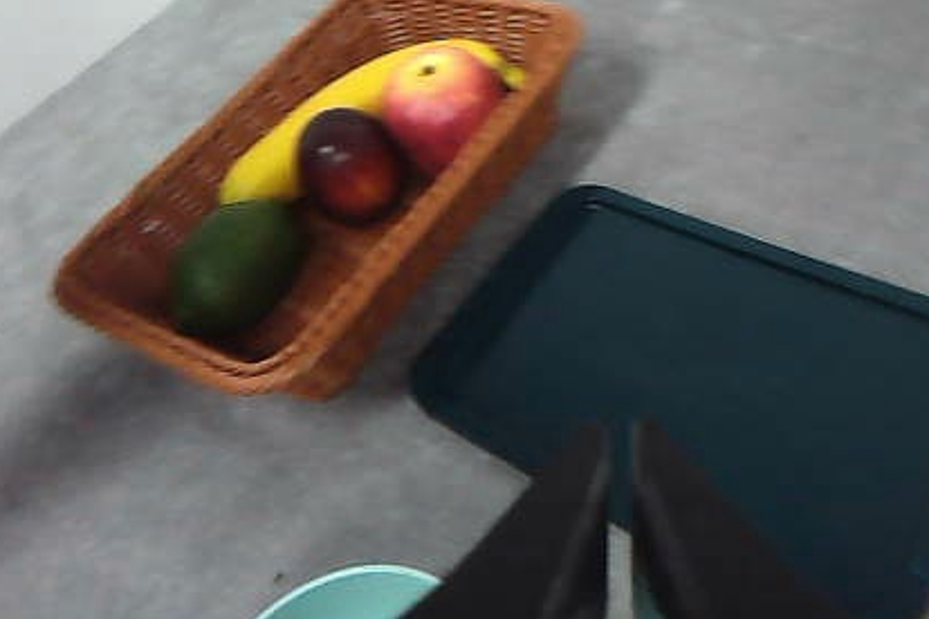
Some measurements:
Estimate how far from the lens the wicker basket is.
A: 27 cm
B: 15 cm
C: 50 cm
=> C: 50 cm
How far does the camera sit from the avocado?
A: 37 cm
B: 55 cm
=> B: 55 cm
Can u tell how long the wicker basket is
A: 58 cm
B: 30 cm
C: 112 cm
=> B: 30 cm
